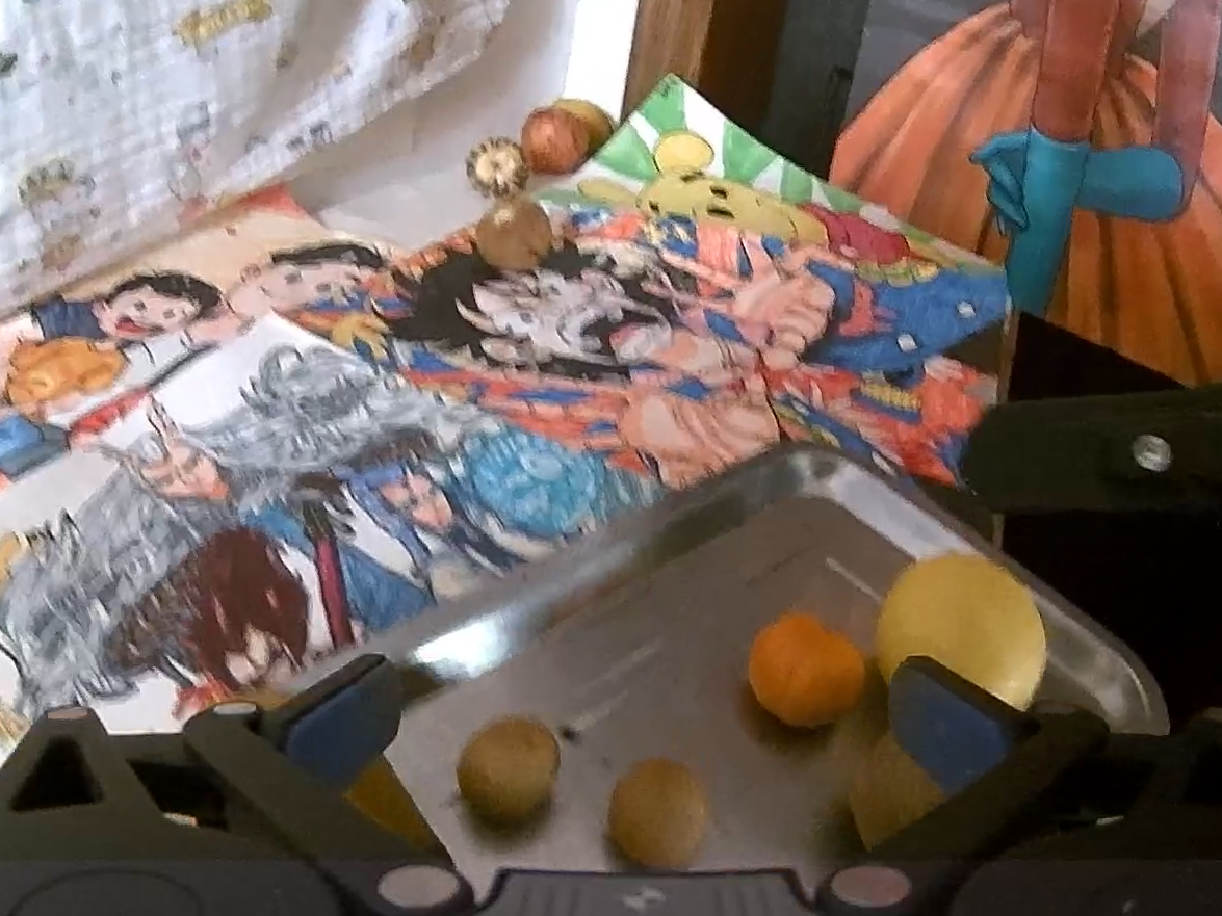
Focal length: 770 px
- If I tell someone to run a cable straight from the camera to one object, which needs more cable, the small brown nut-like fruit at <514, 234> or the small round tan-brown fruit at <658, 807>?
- The small brown nut-like fruit
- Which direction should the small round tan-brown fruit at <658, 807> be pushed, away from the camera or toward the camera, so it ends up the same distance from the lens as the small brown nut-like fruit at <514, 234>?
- Away from the camera
